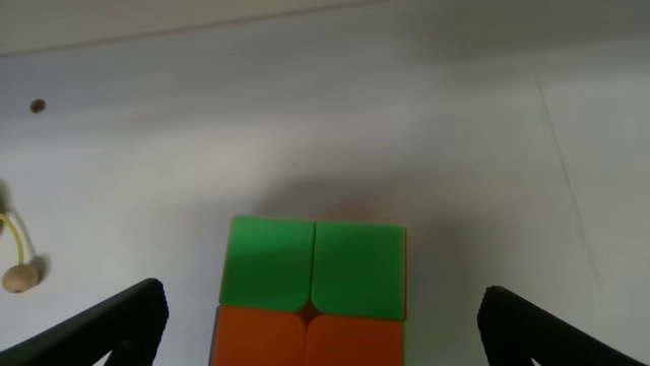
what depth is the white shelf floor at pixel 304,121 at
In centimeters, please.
It's about 17.1 centimeters away.
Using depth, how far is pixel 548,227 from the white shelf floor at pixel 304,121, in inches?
The distance is about 4.9 inches.
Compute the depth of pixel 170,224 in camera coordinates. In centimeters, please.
16.1 centimeters from the camera.
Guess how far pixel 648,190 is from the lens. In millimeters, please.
About 148 millimeters.
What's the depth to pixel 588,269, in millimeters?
The camera is 141 millimeters from pixel 588,269.
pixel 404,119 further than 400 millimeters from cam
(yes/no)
no
